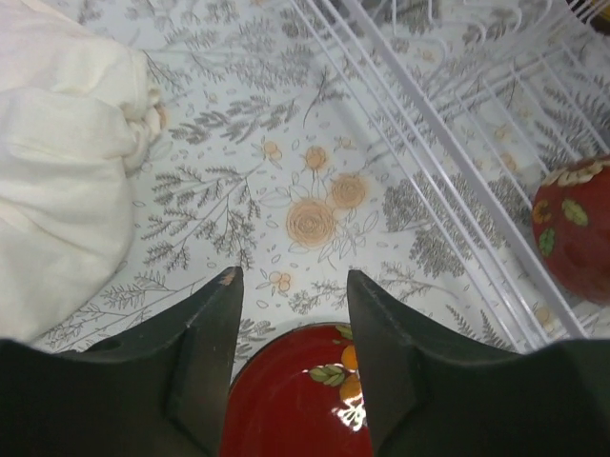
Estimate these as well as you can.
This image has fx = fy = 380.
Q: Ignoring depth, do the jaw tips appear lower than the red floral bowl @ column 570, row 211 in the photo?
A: yes
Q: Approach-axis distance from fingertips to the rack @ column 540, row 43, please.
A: 28 cm
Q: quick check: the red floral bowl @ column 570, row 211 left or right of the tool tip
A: right
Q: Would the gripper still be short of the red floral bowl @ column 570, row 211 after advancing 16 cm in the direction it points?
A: no
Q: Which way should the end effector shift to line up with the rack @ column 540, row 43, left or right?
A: right
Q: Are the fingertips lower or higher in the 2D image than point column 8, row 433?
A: higher
